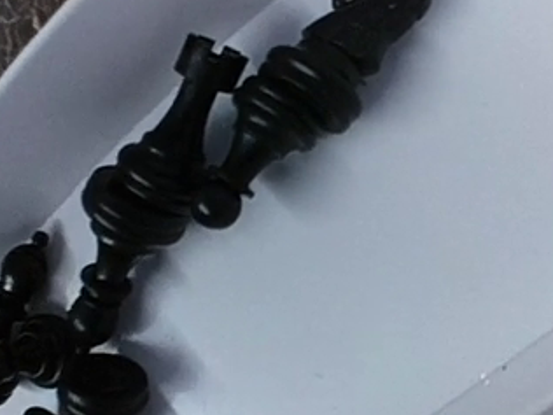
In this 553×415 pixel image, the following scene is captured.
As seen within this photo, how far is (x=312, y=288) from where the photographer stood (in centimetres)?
10.1

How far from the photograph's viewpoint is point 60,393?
4.30 inches

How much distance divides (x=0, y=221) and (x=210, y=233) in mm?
44

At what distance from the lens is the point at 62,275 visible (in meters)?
0.121

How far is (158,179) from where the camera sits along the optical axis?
99 mm

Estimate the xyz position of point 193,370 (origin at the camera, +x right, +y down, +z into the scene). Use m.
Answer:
(-0.016, 0.030, 0.108)

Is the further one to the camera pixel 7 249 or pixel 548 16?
pixel 7 249

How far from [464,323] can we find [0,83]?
8.4 centimetres

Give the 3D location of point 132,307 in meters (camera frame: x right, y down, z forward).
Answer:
(-0.028, 0.019, 0.113)

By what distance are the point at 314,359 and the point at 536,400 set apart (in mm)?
43

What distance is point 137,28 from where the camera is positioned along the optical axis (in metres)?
0.094

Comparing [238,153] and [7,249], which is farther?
[7,249]

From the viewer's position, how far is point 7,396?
0.117m

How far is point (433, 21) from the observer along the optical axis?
0.096 m

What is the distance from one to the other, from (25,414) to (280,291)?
0.201 feet

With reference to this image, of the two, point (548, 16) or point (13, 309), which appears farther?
point (13, 309)

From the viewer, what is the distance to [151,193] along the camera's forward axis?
3.88 inches

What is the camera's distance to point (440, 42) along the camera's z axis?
96 millimetres

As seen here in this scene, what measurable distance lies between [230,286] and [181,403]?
25 millimetres

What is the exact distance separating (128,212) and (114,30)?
30 mm

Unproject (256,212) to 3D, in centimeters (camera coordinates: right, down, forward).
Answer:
(-0.4, 0.1, 10.5)
